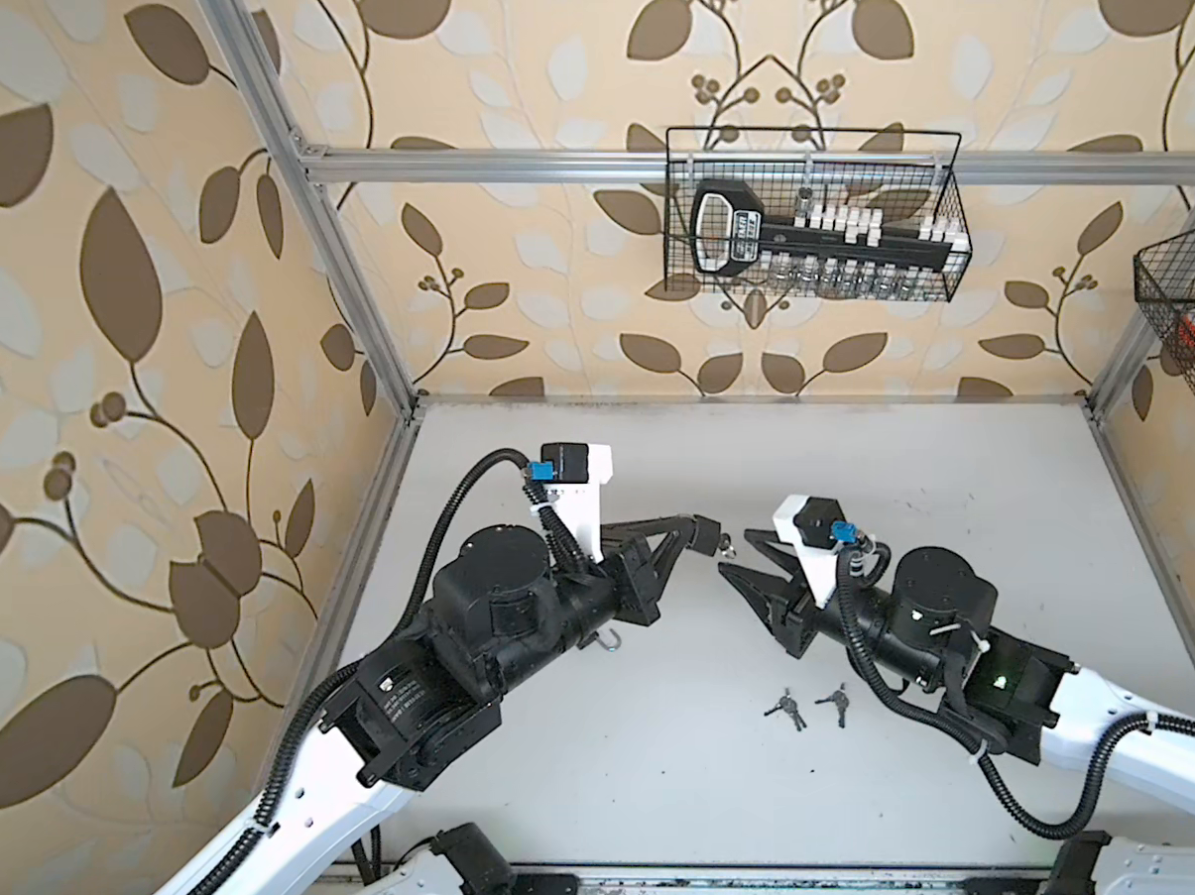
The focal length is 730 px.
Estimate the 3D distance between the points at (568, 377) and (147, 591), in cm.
66.9
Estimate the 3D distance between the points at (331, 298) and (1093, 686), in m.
1.075
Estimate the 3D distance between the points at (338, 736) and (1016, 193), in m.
0.992
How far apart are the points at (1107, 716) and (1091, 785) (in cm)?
4.8
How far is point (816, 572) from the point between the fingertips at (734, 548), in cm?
9.2
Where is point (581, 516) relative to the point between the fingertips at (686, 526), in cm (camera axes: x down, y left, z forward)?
-1.3, 7.7, -8.0
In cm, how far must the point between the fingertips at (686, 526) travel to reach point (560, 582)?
14.5
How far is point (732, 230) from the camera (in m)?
0.859
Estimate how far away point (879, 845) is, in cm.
81.2
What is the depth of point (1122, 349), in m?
1.169
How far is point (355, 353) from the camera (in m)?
1.141
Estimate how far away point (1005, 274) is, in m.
1.074
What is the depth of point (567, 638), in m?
0.519
